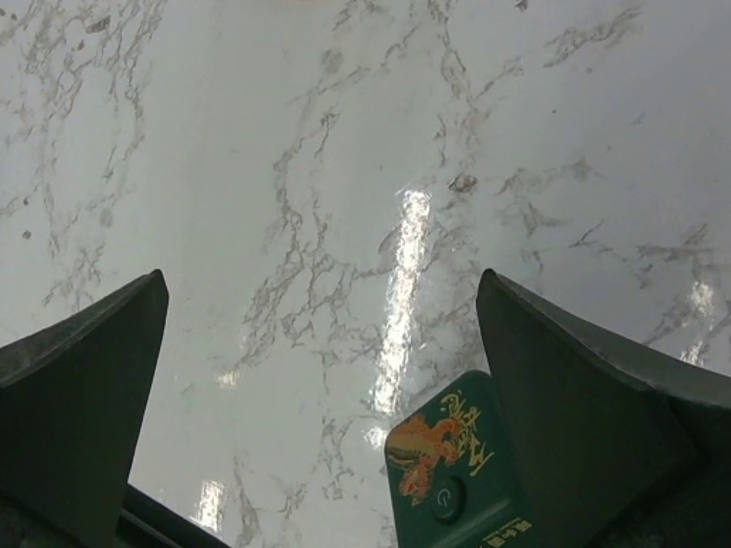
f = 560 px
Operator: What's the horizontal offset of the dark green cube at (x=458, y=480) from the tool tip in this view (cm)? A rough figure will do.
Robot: 5 cm right
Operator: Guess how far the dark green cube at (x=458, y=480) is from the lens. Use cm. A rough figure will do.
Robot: 18 cm
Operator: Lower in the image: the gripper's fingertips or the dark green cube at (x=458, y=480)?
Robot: the dark green cube at (x=458, y=480)
